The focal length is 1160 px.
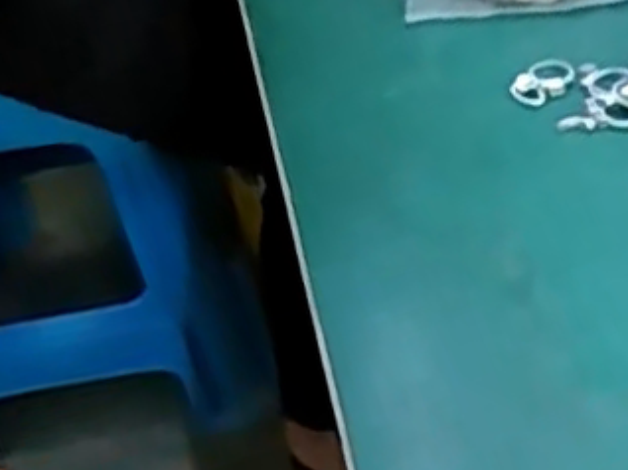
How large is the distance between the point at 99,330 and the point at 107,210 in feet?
1.33

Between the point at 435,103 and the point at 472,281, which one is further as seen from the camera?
the point at 435,103

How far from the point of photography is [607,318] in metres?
0.42

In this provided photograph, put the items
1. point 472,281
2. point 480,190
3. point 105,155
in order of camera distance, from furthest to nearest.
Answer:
point 105,155 → point 480,190 → point 472,281

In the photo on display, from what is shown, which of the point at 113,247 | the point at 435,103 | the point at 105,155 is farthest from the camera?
the point at 113,247

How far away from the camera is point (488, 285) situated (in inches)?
17.31

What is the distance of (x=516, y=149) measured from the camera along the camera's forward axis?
0.50m

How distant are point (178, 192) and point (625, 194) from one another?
0.70 metres

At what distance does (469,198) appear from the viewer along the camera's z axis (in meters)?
0.48

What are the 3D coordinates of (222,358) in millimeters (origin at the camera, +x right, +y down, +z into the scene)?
(-97, 131, 1255)

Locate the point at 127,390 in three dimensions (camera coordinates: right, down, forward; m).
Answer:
(-0.203, 0.168, 1.291)

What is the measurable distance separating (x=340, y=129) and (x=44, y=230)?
1179 millimetres

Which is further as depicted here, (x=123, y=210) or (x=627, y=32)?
(x=123, y=210)

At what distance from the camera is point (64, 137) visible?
1.08 meters

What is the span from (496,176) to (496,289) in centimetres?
7.0

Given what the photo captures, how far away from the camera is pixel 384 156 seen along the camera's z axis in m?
0.51

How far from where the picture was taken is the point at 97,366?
1275 millimetres

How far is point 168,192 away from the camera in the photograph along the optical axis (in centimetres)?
111.6

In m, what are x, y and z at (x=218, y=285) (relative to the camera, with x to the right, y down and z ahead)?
(-0.097, 0.051, 1.197)

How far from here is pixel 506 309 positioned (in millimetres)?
426

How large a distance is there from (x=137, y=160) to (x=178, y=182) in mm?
45

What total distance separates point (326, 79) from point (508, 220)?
0.14 metres
